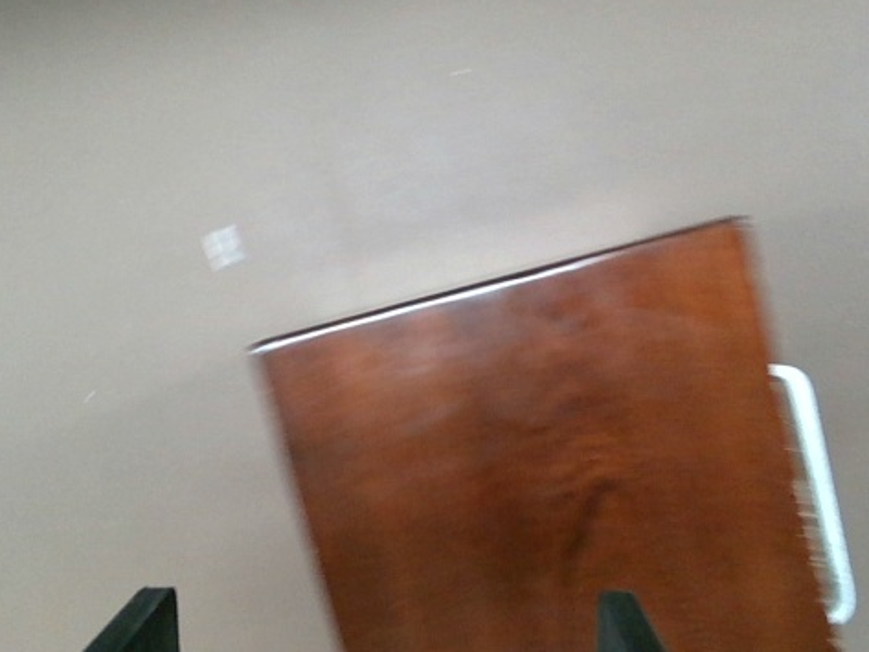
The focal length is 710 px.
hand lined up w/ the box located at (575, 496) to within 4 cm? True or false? False.
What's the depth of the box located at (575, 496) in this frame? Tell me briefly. Its depth is about 36.4 cm.
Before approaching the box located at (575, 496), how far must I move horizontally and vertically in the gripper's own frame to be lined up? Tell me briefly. It's 8.3 cm right and 3.6 cm down.
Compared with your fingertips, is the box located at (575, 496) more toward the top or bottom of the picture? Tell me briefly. The box located at (575, 496) is closer to the top edge than the fingertips.
